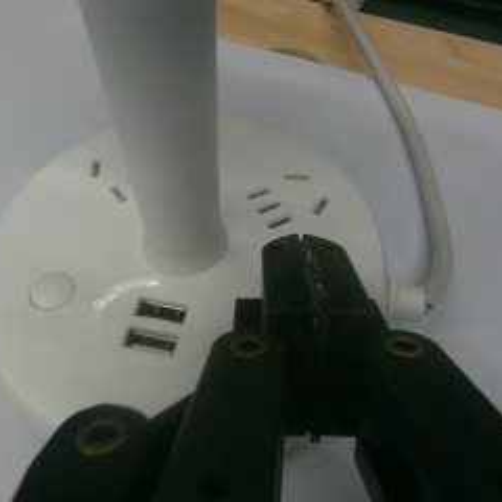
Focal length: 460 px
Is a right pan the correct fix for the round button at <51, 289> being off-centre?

no

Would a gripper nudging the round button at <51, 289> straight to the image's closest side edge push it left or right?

left

